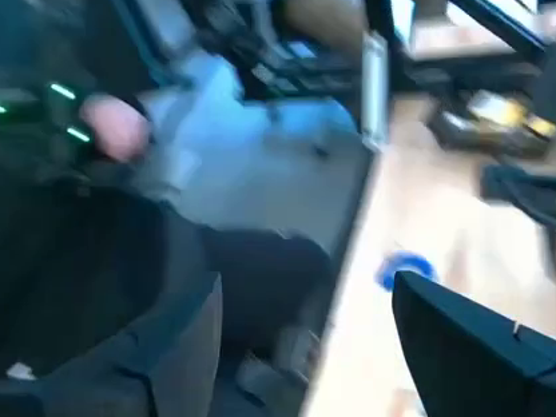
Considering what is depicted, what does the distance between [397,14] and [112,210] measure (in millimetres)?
505

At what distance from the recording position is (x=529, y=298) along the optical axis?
418mm

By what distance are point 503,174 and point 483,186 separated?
0.02m

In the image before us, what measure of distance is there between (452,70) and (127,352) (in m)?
0.62

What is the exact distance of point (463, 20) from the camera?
678mm

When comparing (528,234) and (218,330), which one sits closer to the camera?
(218,330)

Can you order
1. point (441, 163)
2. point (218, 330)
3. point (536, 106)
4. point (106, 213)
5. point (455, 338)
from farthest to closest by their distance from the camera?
1. point (106, 213)
2. point (441, 163)
3. point (536, 106)
4. point (218, 330)
5. point (455, 338)

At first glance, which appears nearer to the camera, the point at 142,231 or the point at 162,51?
the point at 142,231

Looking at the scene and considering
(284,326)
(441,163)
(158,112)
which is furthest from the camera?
(158,112)

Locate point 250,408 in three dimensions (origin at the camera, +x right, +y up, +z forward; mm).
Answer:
(-29, -211, 456)

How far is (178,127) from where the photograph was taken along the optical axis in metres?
2.26

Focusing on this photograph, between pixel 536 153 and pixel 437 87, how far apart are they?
0.541 feet

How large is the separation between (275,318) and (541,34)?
47.7cm

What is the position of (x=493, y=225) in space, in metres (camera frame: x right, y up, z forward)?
(0.237, -0.018, 0.477)

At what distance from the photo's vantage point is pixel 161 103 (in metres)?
2.49

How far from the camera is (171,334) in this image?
2.78 inches

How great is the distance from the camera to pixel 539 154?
1.646 feet

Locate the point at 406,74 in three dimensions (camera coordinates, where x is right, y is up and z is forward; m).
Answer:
(0.186, 0.194, 0.627)

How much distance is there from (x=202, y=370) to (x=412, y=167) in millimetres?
523

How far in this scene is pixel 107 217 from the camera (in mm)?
680

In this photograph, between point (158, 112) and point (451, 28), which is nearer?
point (451, 28)

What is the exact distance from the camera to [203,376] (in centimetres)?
8.5

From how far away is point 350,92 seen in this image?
0.68 m
